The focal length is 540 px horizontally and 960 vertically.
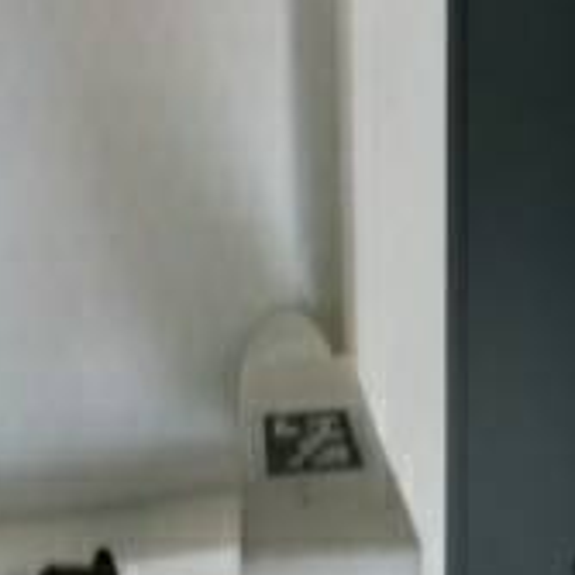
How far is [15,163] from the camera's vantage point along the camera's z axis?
172 mm

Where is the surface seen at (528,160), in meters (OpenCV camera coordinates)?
(0.085, -0.025, 0.189)

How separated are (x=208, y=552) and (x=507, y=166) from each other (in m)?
0.125

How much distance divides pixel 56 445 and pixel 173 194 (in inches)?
2.38

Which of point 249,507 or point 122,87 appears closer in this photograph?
point 249,507

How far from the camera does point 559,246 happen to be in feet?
0.635

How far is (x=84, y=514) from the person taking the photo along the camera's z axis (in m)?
0.183

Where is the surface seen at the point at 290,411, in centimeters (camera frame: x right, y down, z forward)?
(0.1, 1.7, 13.1)

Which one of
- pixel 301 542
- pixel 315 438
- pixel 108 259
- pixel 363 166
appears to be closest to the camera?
pixel 301 542

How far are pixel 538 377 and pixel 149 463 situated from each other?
14.0cm

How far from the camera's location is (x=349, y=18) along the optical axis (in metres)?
0.157

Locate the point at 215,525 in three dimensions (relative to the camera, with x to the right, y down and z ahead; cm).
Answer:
(-2.3, 4.3, 17.4)

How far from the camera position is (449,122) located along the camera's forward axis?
0.185m

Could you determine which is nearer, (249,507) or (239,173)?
(249,507)

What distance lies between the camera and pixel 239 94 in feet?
0.579

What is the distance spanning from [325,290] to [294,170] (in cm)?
2.5

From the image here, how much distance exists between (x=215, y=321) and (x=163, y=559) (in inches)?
1.80

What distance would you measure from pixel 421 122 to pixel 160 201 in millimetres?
83

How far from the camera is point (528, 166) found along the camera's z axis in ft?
0.622

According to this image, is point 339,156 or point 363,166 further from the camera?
point 339,156

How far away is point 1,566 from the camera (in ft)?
0.541

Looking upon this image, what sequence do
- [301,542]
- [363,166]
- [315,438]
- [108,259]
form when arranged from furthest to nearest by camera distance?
[108,259] > [363,166] > [315,438] > [301,542]

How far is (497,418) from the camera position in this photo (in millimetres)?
197
